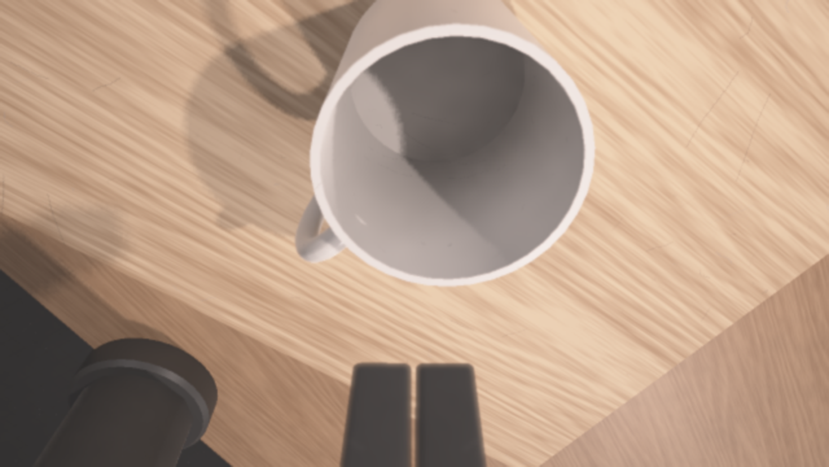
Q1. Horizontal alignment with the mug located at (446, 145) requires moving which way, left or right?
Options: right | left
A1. right

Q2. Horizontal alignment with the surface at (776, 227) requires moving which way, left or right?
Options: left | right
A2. right

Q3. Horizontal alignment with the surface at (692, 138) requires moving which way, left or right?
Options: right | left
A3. right

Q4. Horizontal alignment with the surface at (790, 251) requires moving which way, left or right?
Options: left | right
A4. right

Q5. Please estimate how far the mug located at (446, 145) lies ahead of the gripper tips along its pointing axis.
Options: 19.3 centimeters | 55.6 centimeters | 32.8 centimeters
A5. 19.3 centimeters

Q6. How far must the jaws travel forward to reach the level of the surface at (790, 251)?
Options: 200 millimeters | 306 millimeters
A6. 200 millimeters

